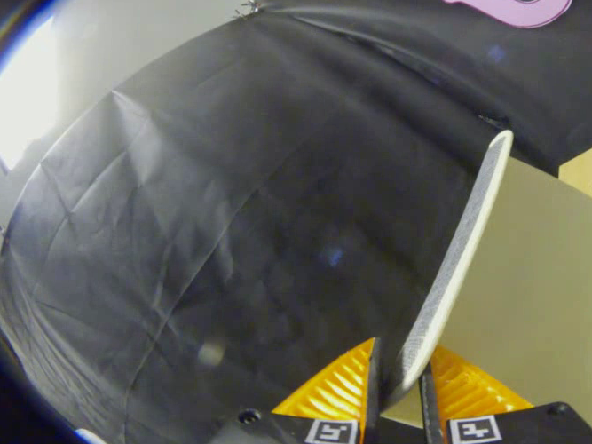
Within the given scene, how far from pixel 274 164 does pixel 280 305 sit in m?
0.336

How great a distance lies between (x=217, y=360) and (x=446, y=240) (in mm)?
572

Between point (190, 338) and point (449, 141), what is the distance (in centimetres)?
82.0

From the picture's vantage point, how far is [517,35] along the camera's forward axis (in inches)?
16.95

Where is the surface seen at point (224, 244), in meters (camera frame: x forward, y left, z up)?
(0.579, 0.149, -0.050)

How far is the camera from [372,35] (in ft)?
2.375

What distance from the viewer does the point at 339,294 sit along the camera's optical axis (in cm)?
54.6

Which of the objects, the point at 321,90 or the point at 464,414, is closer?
the point at 464,414

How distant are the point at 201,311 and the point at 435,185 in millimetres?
607

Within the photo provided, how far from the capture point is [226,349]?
0.505 metres

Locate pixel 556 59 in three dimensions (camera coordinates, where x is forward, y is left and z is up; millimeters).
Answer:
(399, -594, 505)

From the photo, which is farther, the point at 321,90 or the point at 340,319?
the point at 321,90

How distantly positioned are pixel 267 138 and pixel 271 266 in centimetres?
33.2

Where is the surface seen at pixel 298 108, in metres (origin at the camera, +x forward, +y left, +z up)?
(0.693, 0.013, 0.323)

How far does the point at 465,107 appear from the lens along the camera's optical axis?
27.15 inches

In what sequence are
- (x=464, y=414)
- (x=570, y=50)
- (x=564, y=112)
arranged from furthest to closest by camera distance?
(x=564, y=112)
(x=570, y=50)
(x=464, y=414)

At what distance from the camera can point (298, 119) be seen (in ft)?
2.236

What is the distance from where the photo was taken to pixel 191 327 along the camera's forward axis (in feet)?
1.701

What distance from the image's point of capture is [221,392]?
472 millimetres

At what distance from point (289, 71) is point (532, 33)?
670mm

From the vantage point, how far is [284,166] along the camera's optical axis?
0.640 m

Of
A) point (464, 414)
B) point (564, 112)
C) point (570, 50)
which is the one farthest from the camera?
point (564, 112)
